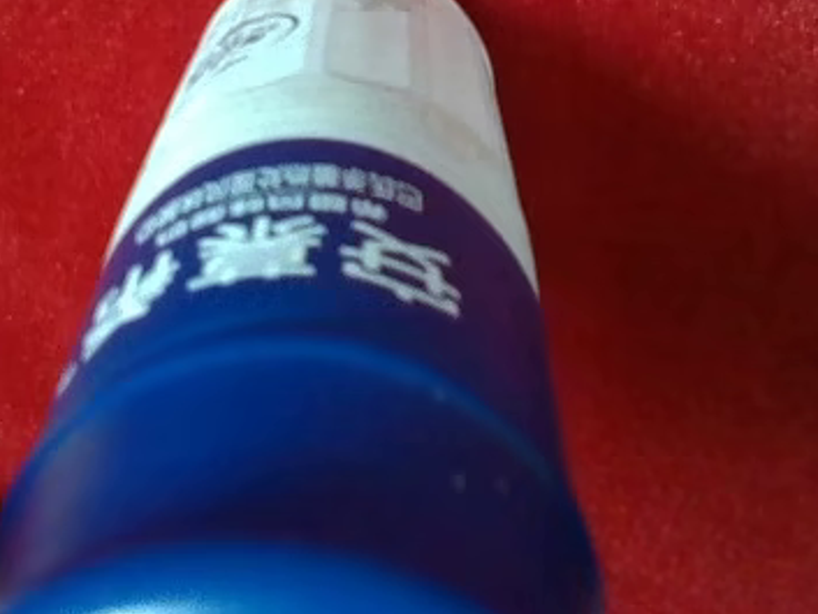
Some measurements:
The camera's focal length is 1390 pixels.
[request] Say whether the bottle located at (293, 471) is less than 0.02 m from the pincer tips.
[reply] no
